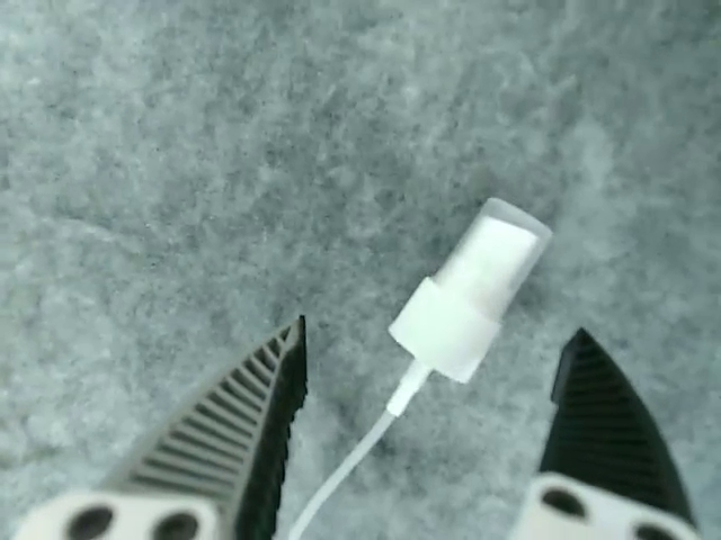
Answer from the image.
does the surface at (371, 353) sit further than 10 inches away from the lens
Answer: no
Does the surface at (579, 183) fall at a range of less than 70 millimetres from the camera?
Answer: no
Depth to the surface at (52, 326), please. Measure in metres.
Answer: 0.174 metres
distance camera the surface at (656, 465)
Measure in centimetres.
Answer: 8.1 centimetres
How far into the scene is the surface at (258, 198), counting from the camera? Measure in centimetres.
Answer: 15.6 centimetres
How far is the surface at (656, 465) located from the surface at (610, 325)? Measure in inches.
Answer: 3.0 inches
